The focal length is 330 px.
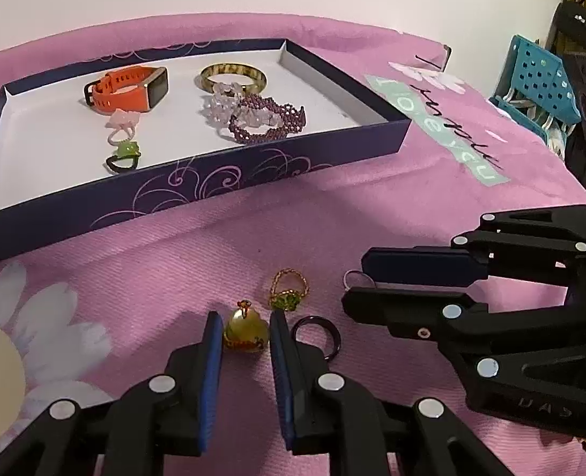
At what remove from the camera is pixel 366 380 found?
5.10 inches

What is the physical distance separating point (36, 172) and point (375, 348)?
0.22 meters

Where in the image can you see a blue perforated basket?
(534, 73)

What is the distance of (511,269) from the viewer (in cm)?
13.1

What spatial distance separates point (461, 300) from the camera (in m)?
0.11

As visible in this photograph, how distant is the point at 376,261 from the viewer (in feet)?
0.51

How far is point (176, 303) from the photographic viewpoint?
0.13 meters

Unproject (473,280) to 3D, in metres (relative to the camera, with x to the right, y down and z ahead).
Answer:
(0.084, 0.019, 0.135)

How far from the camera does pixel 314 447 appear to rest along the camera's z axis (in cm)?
6.8

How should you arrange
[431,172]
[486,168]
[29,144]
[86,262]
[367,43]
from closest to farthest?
1. [86,262]
2. [29,144]
3. [431,172]
4. [486,168]
5. [367,43]

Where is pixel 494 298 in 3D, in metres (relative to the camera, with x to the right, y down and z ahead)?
(0.127, 0.037, 0.175)

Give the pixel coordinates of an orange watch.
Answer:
[129,91]

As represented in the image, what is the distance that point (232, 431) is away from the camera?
0.344ft

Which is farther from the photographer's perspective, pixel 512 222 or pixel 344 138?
pixel 344 138

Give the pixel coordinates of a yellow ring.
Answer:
(245, 333)

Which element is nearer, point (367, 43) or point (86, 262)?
point (86, 262)

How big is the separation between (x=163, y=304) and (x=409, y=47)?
603mm

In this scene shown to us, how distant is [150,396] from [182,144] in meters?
0.17

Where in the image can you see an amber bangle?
(234, 75)

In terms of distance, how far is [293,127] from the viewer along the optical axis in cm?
24.0

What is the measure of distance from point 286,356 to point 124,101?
21.5cm

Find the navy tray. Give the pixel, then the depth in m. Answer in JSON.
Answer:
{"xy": [188, 196], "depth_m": 0.169}
